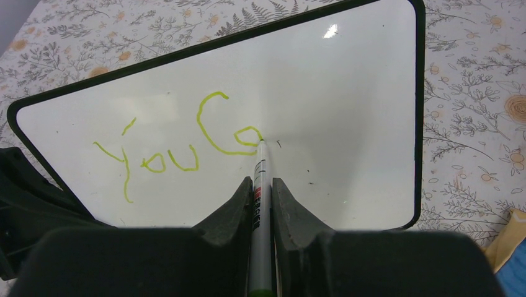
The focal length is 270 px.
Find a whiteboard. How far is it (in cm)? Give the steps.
Location: (314, 80)
Opposite edges: (16, 114), (414, 114)
Span in the image = 414 - 16 = 398 px
True span ≈ 29.2 cm
Distance from the camera = focal length * true span / span in the image = 270 * 29.2 / 398 = 19.8 cm
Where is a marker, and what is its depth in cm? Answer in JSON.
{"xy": [260, 268], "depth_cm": 8.6}
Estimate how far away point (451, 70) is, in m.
0.346
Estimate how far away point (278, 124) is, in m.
0.203
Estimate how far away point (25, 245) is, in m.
0.228
